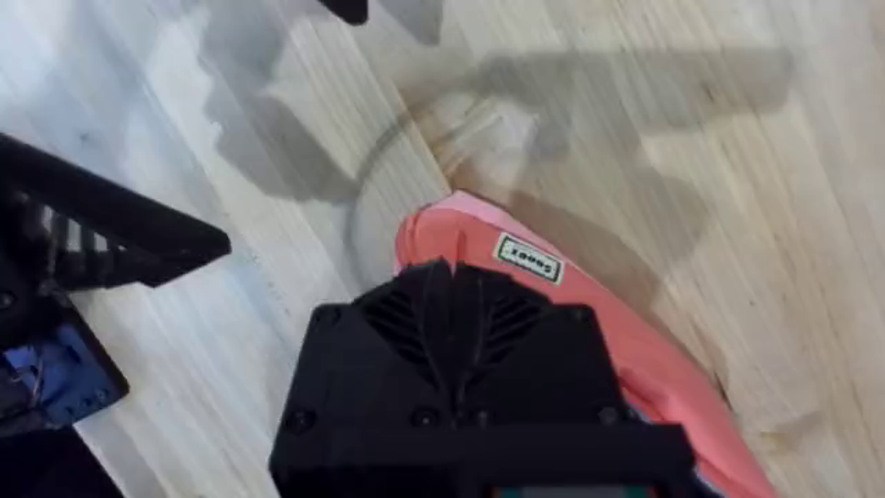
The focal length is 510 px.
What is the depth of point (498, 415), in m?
0.13
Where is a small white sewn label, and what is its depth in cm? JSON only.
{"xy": [515, 251], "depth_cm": 26.0}
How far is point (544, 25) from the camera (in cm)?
26.8
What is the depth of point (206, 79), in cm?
30.7
